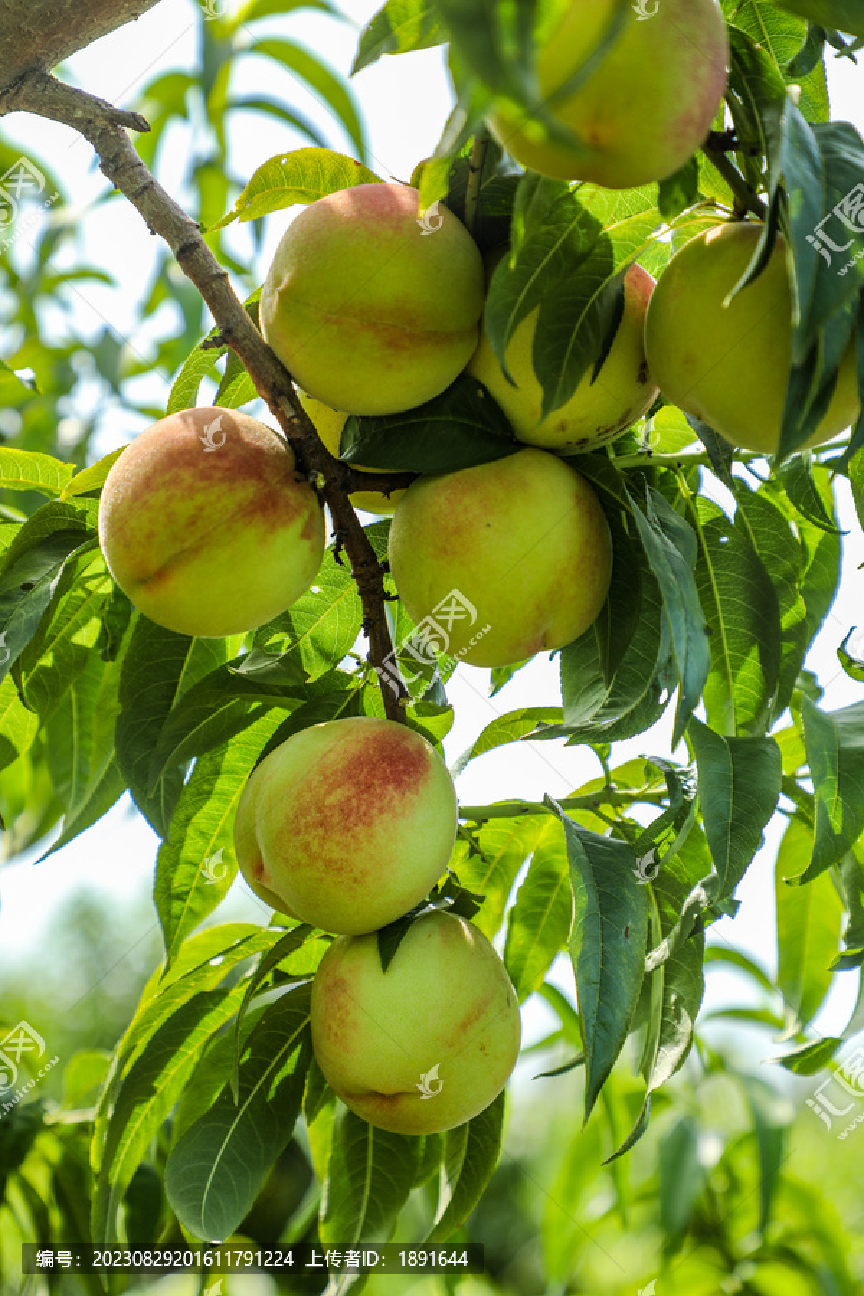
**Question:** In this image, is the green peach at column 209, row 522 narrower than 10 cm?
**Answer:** yes

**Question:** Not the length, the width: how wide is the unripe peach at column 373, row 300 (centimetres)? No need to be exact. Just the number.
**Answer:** 7

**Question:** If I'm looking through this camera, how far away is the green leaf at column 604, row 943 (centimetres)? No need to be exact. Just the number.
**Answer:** 47

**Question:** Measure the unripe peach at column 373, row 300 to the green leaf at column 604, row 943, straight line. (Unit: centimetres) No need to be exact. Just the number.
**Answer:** 20

